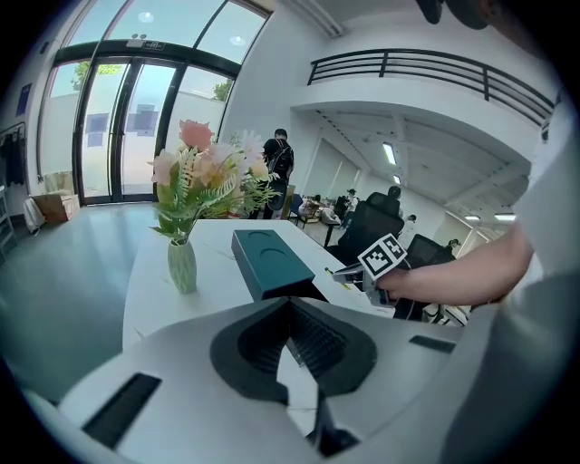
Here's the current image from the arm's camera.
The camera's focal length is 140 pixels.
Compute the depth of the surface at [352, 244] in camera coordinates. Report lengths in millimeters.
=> Roughly 1353 mm
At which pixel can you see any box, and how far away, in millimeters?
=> [270, 262], 336 mm
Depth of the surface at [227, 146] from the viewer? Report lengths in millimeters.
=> Roughly 156 mm
